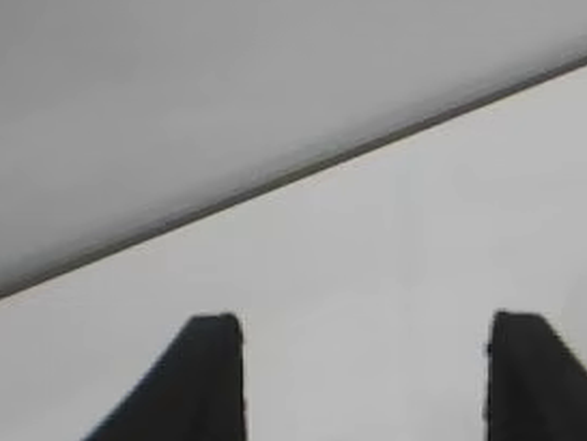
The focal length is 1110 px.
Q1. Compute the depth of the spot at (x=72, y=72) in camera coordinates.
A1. 0.273 meters.

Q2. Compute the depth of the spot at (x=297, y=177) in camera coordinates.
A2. 0.343 meters.

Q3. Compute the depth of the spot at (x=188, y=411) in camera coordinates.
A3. 0.099 meters.

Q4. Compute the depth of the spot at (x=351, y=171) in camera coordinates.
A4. 0.336 meters.

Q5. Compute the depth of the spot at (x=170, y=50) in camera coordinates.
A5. 0.281 meters.

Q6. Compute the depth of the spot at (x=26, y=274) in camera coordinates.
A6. 0.342 meters.

